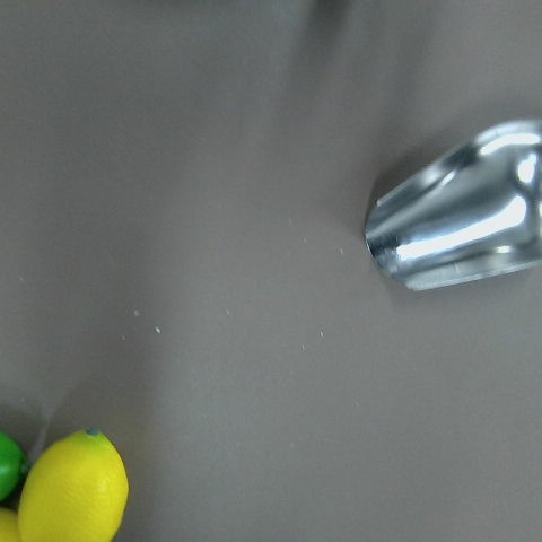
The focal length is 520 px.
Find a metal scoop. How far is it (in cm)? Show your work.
Pixel: (488, 208)
Edges: (455, 149), (515, 270)
Apparent size = √((515 − 455)² + (270 − 149)²) = 135 px
True size ≈ 9.3 cm
Distance from the camera = focal length × true size ÷ apparent size = 520 × 9.3 ÷ 135 = 35.8 cm
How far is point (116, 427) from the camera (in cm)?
37.6
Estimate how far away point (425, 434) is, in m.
0.39
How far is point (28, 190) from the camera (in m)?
0.35
